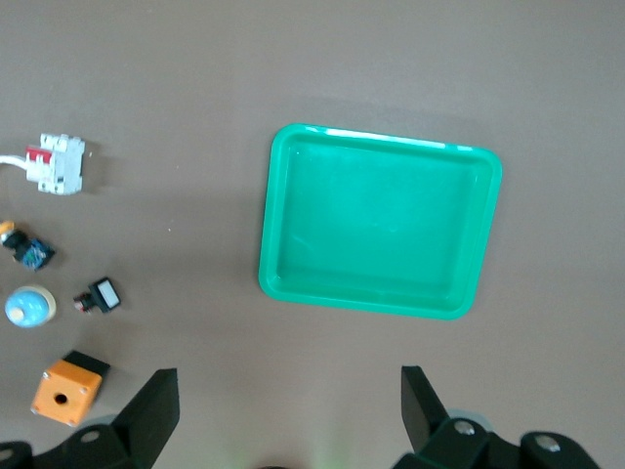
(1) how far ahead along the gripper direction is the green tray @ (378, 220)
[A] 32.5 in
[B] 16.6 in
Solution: [B] 16.6 in
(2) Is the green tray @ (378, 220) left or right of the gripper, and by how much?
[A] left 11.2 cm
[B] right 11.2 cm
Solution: [B] right 11.2 cm
